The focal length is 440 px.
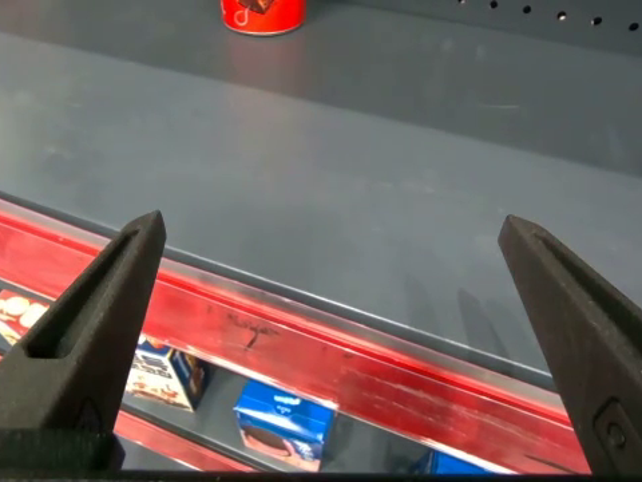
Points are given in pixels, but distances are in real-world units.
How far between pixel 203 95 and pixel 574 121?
0.211m

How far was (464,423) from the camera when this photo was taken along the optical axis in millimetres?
165

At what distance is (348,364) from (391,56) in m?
0.208

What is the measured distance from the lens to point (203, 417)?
51.0cm

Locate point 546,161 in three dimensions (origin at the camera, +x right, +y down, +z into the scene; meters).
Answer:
(0.116, -0.041, 0.228)

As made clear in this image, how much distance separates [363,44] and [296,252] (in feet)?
0.592

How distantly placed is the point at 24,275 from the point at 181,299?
0.285 feet

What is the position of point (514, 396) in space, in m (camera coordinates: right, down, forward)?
(0.067, 0.055, 0.154)

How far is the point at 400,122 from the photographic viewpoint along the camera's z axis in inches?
9.56

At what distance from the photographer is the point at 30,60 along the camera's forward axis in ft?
0.852

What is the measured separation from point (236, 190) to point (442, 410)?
0.128m

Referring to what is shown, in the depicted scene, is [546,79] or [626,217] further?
[546,79]

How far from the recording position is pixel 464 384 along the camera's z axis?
15.6cm

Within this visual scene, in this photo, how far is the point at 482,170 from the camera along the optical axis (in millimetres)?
221

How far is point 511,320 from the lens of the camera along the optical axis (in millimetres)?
168

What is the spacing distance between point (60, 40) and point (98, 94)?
0.233 feet

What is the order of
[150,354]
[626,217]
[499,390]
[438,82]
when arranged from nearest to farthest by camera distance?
1. [499,390]
2. [626,217]
3. [438,82]
4. [150,354]

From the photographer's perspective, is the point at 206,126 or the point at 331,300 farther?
the point at 206,126

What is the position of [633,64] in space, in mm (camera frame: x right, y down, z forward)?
(205, -116, 292)

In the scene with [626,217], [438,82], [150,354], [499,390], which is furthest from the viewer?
[150,354]

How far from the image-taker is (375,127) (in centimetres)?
23.9

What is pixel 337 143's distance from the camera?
0.752 ft

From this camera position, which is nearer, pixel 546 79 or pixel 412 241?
pixel 412 241
